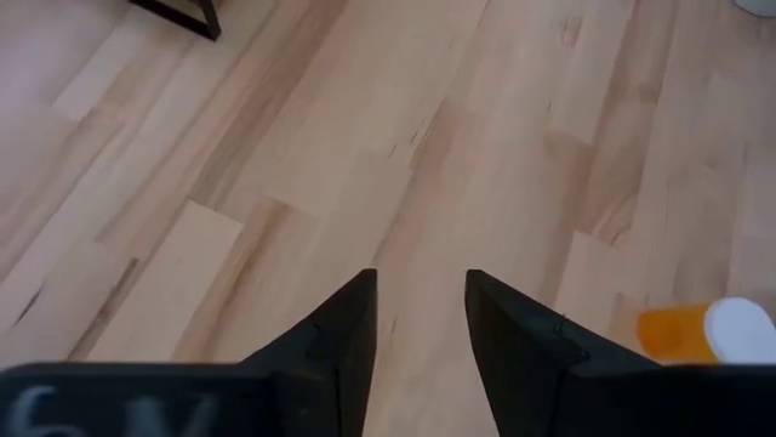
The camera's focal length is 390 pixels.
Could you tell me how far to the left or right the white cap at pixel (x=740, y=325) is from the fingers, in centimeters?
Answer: 20.9 cm to the right.
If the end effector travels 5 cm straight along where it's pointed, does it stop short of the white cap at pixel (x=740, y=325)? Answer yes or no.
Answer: Yes.
